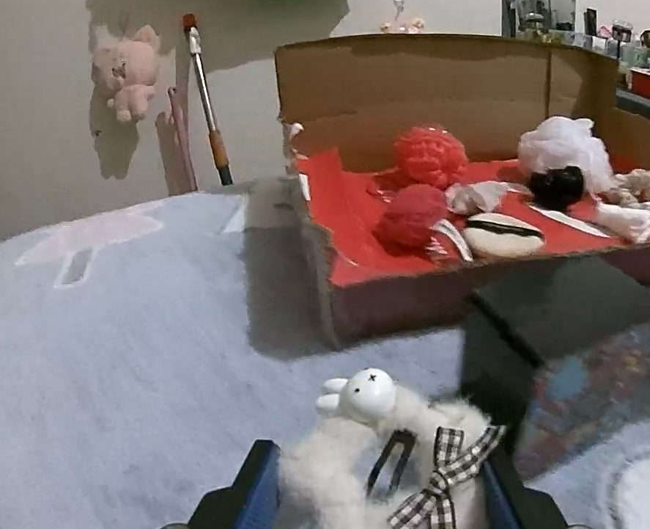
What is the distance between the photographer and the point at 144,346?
9.21 inches

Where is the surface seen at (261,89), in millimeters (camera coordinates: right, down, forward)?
(-187, -497, 1196)

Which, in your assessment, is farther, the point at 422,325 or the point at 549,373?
the point at 422,325

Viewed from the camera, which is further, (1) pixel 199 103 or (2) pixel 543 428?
(1) pixel 199 103

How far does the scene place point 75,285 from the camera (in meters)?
0.304

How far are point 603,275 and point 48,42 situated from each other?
1.401 m

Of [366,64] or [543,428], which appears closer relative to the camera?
[543,428]

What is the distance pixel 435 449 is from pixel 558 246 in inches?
9.03

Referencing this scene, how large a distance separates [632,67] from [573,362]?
4.488 feet

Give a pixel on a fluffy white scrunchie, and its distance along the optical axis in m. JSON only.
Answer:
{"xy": [353, 524], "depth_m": 0.088}

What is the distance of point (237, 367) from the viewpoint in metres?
0.211

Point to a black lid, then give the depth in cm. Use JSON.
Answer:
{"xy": [571, 306], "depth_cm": 12.8}

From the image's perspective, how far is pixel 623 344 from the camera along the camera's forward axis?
4.67 inches

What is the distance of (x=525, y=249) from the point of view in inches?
10.11

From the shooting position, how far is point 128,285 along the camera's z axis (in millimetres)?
293

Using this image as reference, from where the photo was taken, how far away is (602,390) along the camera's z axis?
12.7 cm

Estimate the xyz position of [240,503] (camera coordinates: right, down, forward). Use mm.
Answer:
(-19, 48, 82)

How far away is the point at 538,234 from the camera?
26.8 centimetres

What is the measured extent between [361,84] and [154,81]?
2.977ft

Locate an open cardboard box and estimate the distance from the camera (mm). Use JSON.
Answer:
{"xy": [434, 77], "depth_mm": 407}
